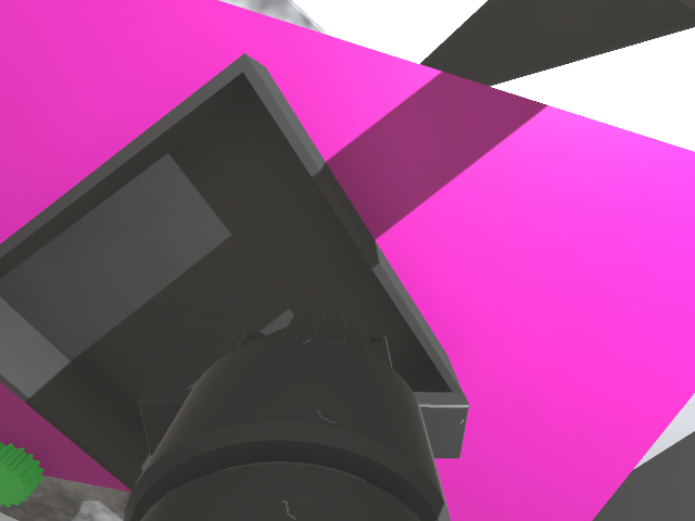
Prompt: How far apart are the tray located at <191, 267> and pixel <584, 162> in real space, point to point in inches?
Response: 10.0

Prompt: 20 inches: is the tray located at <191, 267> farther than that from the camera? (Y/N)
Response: N

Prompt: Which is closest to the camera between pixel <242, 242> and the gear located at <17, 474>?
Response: pixel <242, 242>

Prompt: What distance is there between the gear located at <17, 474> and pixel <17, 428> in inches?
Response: 1.5

